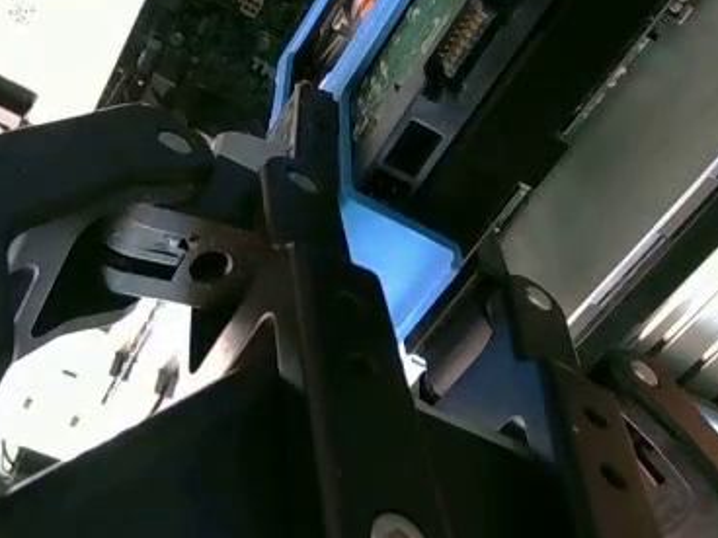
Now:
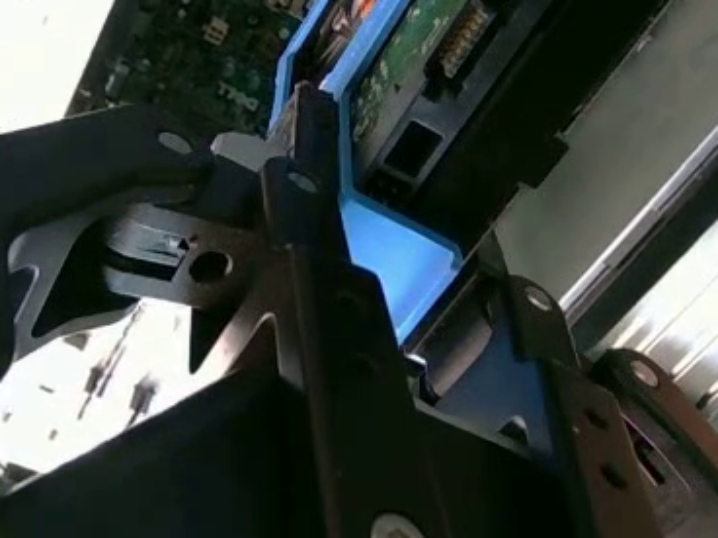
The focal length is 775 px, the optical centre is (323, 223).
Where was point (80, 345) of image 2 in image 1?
[105, 330]
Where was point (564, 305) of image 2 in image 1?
[615, 277]
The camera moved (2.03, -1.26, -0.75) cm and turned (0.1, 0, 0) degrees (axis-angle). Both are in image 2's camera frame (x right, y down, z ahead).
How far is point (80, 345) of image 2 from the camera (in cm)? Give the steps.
Same point in image 1: (105, 330)
Lens distortion: small
Corrected for the turn = (105, 330) rotated by (-0.1, 0, 0) degrees = (105, 331)
Disparity in x = 105 - 80 = 25 px
Pixels from centre = 105 - 323 = -218 px
Depth = (focal length × move right - pixels from centre × move ahead) / disparity = (775 × 2.03 - (-218) × (-0.75)) / 25 = (1573.25 - 163.5) / 25 = 1409.75 / 25 = 56.4 cm
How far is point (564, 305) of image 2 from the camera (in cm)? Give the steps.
Same point in image 1: (615, 277)
Lens distortion: small
Corrected for the turn = (615, 277) rotated by (-0.1, 0, 0) degrees = (615, 278)
Disparity in x = 615 - 564 = 51 px
Pixels from centre = 615 - 323 = 292 px
Depth = (focal length × move right - pixels from centre × move ahead) / disparity = (775 × 2.03 - 292 × (-0.75)) / 51 = (1573.25 - (-219)) / 51 = 1792.25 / 51 = 35.1 cm
